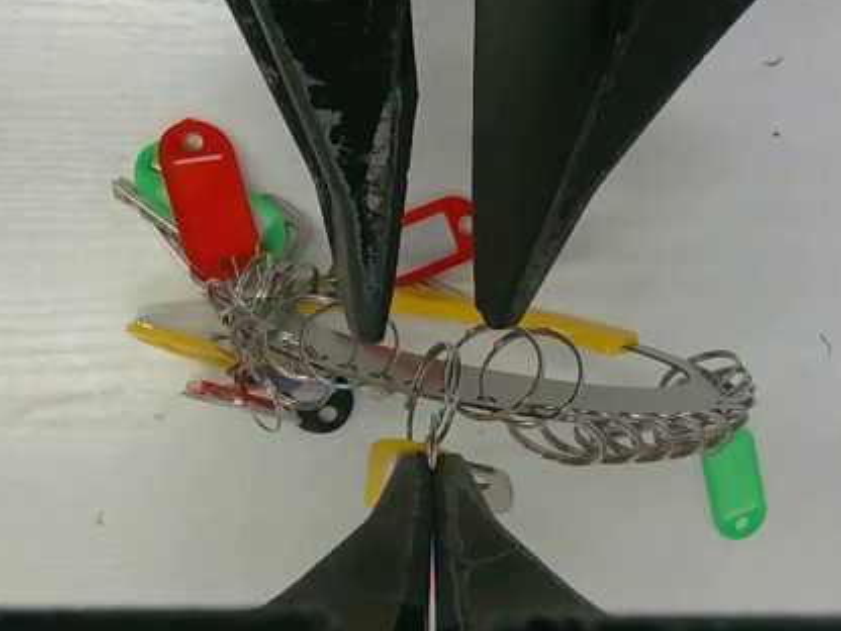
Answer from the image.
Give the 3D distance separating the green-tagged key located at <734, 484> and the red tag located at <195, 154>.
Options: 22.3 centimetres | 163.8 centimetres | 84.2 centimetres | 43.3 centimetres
22.3 centimetres
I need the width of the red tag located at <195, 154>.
2.1 centimetres
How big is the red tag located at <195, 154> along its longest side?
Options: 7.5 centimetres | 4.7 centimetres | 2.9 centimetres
4.7 centimetres
